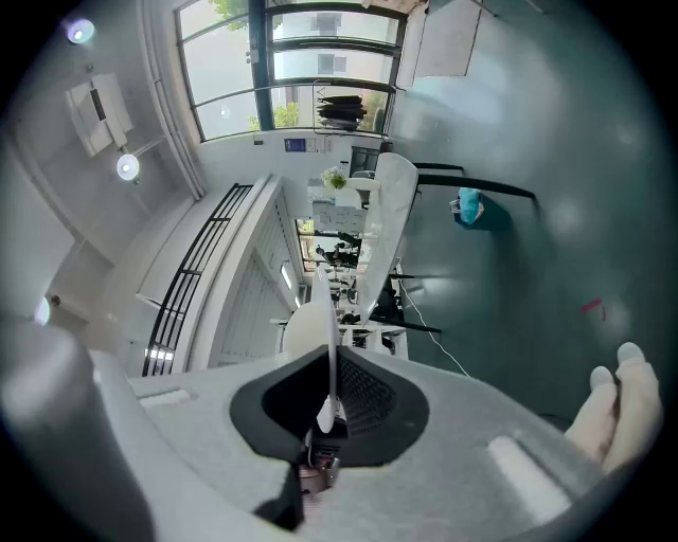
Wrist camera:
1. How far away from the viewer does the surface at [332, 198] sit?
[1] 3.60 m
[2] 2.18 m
1
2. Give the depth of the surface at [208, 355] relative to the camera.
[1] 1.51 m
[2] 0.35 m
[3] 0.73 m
1
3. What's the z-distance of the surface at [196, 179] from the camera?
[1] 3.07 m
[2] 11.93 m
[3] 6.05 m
1
